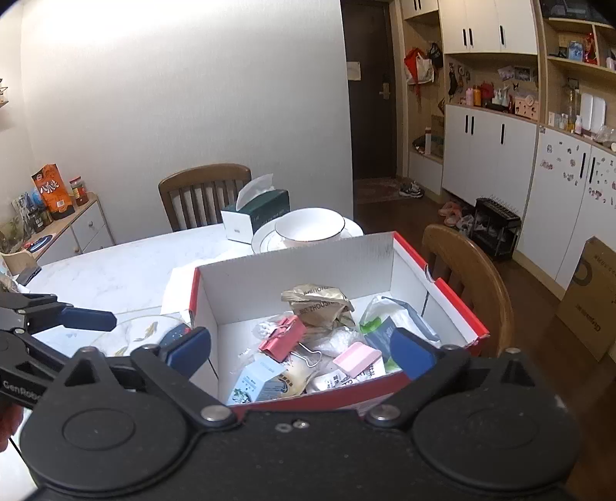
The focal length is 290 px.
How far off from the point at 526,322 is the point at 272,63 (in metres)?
1.83

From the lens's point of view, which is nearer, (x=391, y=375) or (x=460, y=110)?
(x=391, y=375)

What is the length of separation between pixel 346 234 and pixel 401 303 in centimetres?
24.0

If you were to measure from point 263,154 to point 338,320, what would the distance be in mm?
1087

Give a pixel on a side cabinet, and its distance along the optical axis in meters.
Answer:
[77, 227], 0.943 meters

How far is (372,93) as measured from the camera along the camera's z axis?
2.56m

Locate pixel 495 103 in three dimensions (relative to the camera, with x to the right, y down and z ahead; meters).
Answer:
(1.543, -1.276, 1.628)

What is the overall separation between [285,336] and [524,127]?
1.97m

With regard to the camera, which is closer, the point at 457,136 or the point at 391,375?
the point at 391,375

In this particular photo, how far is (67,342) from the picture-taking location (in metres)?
0.39

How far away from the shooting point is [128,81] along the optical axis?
904 mm

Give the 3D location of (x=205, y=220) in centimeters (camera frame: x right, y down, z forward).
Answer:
(-47.4, -20.9, 133.7)

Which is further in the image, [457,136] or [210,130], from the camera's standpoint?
[457,136]

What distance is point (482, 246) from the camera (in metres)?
1.83

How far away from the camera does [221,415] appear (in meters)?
0.05

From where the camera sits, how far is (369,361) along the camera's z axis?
281 mm

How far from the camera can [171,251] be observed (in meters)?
0.62

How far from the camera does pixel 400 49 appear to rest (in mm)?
2189
